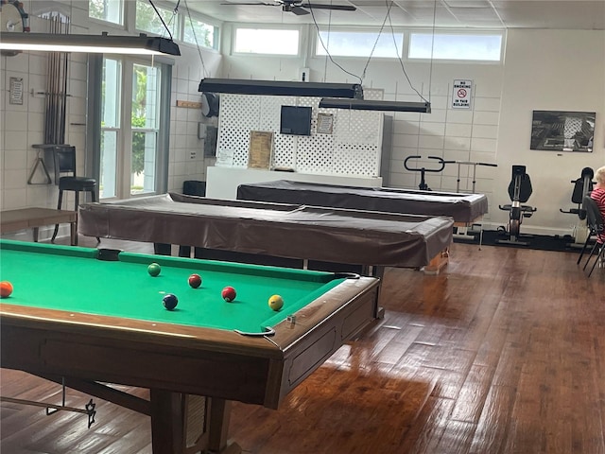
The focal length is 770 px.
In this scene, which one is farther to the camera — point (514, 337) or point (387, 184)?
point (387, 184)

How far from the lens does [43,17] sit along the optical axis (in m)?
7.70

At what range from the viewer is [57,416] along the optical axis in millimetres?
3469

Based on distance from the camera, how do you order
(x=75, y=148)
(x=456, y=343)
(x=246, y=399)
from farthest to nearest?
(x=75, y=148), (x=456, y=343), (x=246, y=399)

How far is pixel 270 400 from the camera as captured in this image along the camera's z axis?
221 centimetres

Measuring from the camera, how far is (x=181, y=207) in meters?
5.80

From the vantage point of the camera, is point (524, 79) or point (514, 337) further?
point (524, 79)

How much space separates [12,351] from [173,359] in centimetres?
57

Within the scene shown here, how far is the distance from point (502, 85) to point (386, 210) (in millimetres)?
4219

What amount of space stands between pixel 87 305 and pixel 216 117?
928 cm

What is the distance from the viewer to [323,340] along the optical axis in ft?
8.56

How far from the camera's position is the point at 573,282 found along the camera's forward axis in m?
7.62

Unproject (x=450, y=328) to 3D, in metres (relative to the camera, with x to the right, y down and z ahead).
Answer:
(1.06, 0.72, 5.51)

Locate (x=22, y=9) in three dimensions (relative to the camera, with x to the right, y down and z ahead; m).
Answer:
(-2.56, -1.98, 7.05)

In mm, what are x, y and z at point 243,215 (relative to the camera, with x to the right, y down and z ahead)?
(-414, -83, 5418)

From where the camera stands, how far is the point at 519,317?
5969 mm

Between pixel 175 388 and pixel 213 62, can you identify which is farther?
pixel 213 62

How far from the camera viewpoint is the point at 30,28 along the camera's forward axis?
751 cm

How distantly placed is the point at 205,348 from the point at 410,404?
191cm

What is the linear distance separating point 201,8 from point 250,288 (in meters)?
8.20

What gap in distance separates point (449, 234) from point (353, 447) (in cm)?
252

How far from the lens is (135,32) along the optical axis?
9.62m

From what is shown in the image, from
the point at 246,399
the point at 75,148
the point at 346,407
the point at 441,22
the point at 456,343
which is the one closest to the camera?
the point at 246,399
